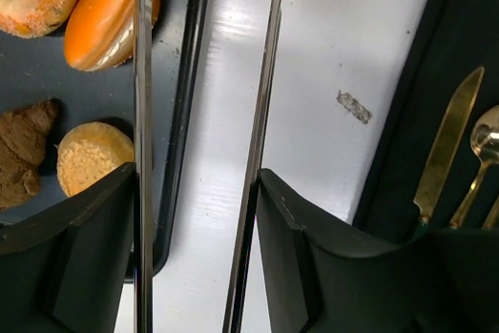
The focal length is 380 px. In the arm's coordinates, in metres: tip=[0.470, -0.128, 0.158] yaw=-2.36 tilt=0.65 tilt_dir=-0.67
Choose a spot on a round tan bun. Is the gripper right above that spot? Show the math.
Round tan bun: pixel (94, 147)
Going straight down, the gripper lands at: (220, 110)
Error right in the picture: about -0.086 m
Error up in the picture: about -0.022 m
Picture right, in the arm's axes = (cos(yaw), sin(yaw)) = (cos(-2.36), sin(-2.36)) = (-0.710, -0.704)
Picture up, in the arm's axes = (-sin(yaw), cos(yaw)) = (0.704, -0.710)
Move = error right * picture right + error up * picture up = -0.086 * (-0.710, -0.704) + (-0.022) * (0.704, -0.710) = (0.046, 0.076) m
Target = tip + move = (0.470, -0.128) + (0.046, 0.076) = (0.516, -0.052) m
Length of the move = sqrt(0.046^2 + 0.076^2) = 0.089 m
Lined up (within 0.02 m)? 0.089 >= 0.02, so no
